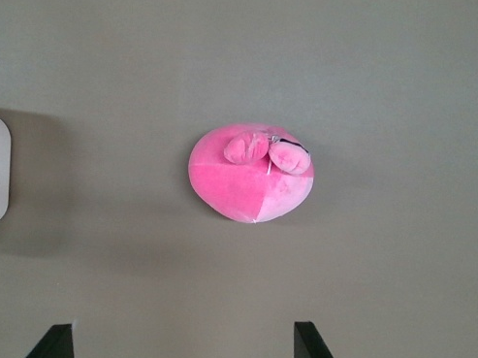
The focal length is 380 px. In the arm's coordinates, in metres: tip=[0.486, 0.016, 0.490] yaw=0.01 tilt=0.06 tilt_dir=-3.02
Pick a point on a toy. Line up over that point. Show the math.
Toy: pixel (251, 172)
Going straight down, the gripper lands at: (213, 201)
Offset right in the picture ≈ 0.052 m
Offset up in the picture ≈ 0.045 m
Picture right, in the arm's axes = (cos(yaw), sin(yaw)) = (cos(0.01), sin(0.01)) = (1.000, 0.010)
Picture up, in the arm's axes = (-sin(yaw), cos(yaw)) = (-0.010, 1.000)
Move = offset right × picture right + offset up × picture up = 0.052 × (1.000, 0.010) + 0.045 × (-0.010, 1.000) = (0.052, 0.046) m
New position = tip + move = (0.486, 0.016) + (0.052, 0.046) = (0.538, 0.062) m
Length of the move = √(0.052² + 0.046²) = 0.069 m
Already lined up (within 0.02 m)? 0.069 ≥ 0.02, so no
